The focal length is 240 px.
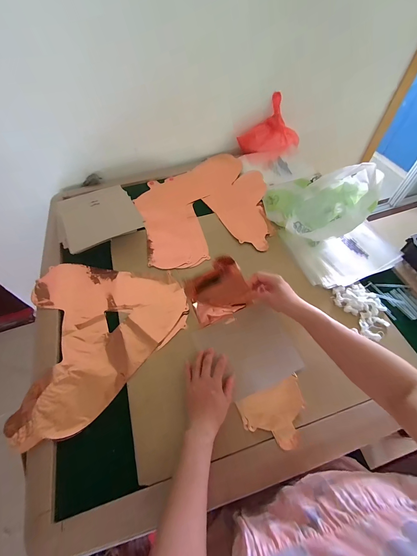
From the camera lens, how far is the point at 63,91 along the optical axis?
2.355ft

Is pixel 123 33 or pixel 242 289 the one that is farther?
pixel 123 33

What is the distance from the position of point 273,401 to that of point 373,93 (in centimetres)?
134.4

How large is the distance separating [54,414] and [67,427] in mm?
36

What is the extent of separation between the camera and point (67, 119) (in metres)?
0.76

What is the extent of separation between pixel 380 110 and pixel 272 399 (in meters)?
1.34

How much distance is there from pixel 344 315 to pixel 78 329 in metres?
0.62

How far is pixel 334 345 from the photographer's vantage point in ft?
1.41

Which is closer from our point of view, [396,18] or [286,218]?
[286,218]

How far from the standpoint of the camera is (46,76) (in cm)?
68.8

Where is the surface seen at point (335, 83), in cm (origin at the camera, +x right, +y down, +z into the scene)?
(57.0, -87.2, 109.0)

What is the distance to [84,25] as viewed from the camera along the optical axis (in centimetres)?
64.9

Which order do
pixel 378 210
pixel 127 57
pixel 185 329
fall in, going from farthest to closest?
1. pixel 378 210
2. pixel 127 57
3. pixel 185 329

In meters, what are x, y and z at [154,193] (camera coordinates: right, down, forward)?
(-0.191, -0.301, 0.862)

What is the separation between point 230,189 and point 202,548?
2.789ft

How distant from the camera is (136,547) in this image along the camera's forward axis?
19.09 inches

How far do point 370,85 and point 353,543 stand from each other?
58.05 inches

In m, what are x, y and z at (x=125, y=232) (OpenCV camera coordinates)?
(-0.243, -0.133, 0.717)

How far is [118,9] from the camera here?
0.65 m

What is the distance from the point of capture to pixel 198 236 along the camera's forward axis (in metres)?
0.71

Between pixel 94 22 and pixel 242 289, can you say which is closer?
pixel 242 289

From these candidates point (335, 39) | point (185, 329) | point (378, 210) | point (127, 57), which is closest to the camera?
point (185, 329)

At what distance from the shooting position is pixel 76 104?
74.2cm
